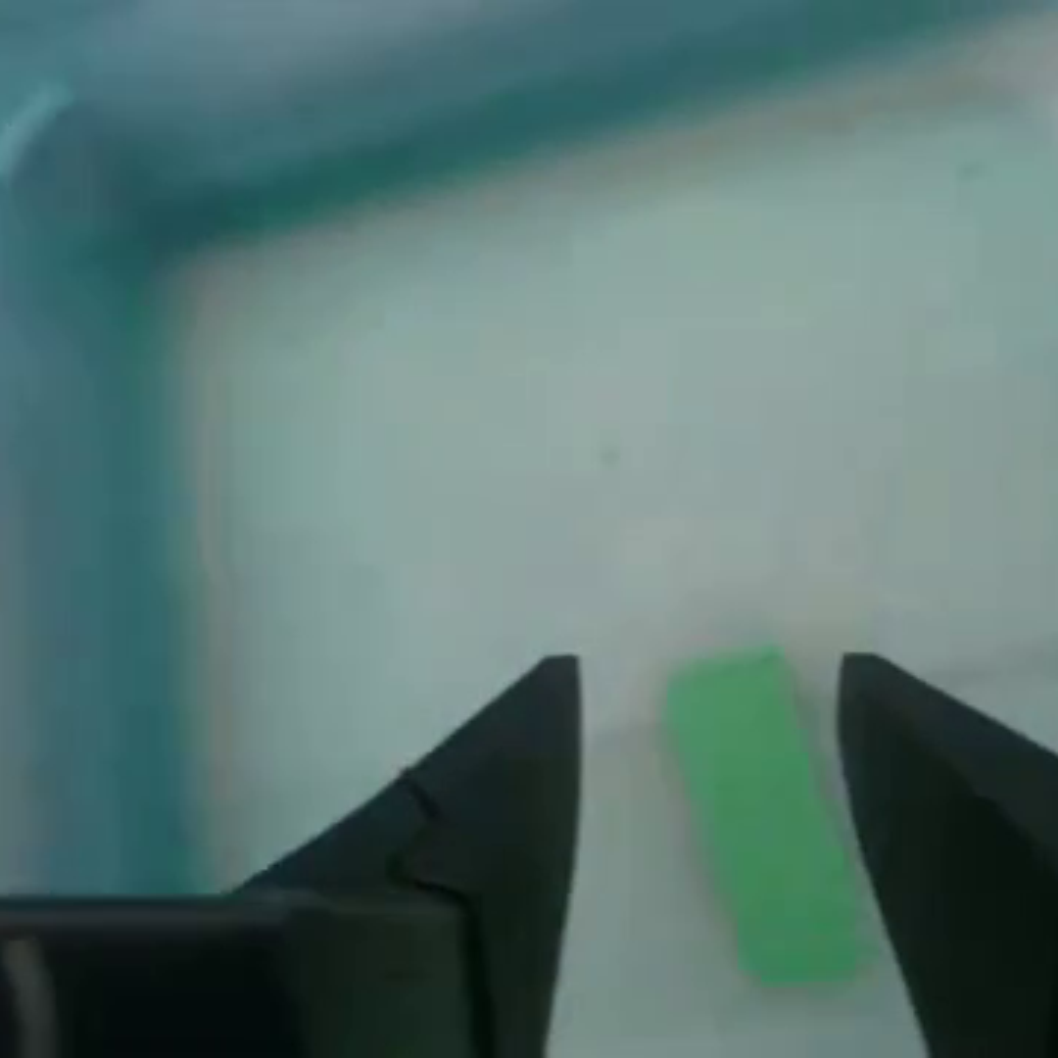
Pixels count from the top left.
Would you mind estimating how wide the green eraser is? A rough figure will do. Say it as you would aloud.

Twenty-two millimetres.

Check the length of the green eraser. A rough figure will do. Say it as you would aloud.

Fifty-three millimetres.

How much distance separates the camera from the green eraser? A rough figure will do. Say it as you would aloud.

One hundred fifty-two millimetres.

